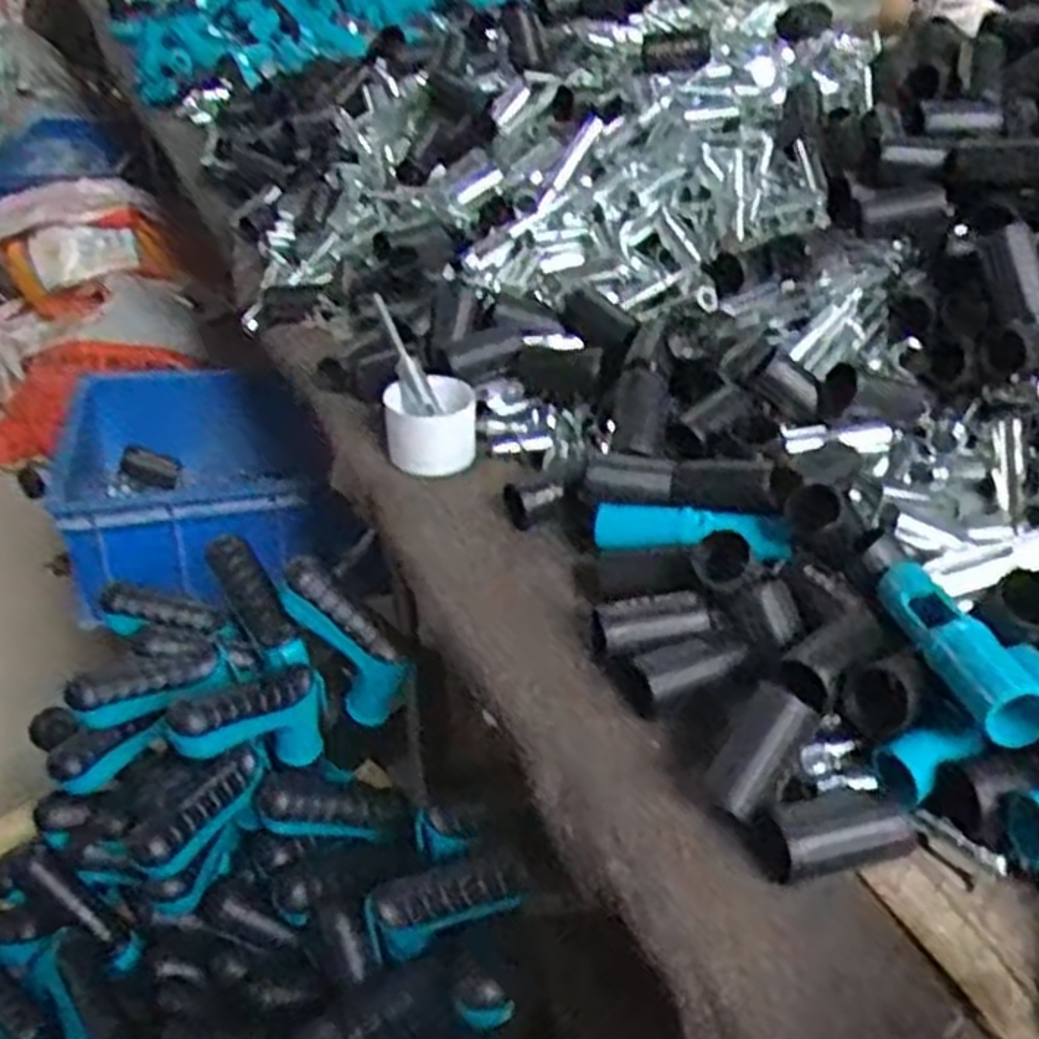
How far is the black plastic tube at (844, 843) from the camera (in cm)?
47.6
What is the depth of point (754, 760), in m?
0.486
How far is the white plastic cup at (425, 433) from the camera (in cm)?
75.4
